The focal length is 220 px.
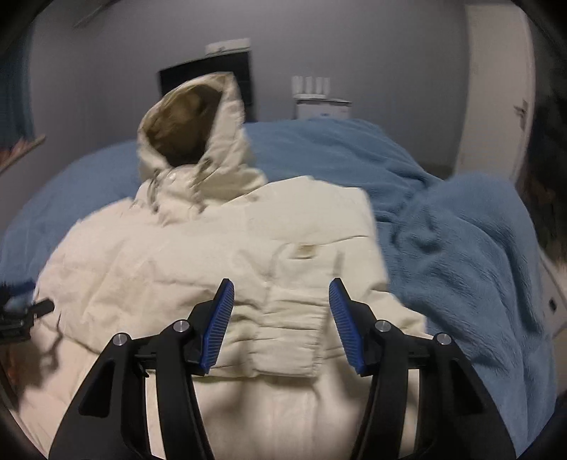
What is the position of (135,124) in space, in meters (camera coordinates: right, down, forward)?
(-1.314, -0.959, 1.463)

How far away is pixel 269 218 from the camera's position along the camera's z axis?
275mm

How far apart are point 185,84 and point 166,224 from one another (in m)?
0.286

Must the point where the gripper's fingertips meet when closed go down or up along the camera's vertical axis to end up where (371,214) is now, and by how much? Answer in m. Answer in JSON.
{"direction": "up", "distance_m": 0.057}

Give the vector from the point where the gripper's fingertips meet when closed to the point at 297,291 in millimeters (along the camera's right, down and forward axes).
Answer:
(9, 8, 30)

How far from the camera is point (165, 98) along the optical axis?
348mm

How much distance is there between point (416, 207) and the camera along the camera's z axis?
0.958 feet

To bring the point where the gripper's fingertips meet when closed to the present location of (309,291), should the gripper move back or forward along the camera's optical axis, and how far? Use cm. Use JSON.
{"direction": "forward", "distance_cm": 3.0}

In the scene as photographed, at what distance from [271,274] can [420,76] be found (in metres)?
2.000

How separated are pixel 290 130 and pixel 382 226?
0.508 metres

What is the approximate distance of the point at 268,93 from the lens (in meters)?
1.380

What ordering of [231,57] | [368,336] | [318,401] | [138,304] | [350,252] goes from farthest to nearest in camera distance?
[231,57], [350,252], [138,304], [318,401], [368,336]

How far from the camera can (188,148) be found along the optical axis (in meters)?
0.418

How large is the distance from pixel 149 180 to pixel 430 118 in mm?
2056

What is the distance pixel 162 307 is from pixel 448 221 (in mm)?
298

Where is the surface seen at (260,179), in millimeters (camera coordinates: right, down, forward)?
(-38, -87, 364)

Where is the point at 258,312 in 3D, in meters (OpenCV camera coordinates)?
(-0.017, 0.058, 0.150)

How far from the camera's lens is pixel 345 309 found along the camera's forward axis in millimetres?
90

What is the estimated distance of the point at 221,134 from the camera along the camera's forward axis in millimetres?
314

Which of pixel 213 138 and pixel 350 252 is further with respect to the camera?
pixel 213 138

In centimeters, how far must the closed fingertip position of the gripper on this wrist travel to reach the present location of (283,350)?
4.2

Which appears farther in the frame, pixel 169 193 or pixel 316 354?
pixel 169 193

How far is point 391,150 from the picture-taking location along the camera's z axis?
19.00 inches

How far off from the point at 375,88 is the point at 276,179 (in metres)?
1.529

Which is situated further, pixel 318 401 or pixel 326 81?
pixel 326 81

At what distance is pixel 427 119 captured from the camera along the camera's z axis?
4.670ft

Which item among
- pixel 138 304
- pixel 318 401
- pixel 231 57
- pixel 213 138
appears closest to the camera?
pixel 318 401
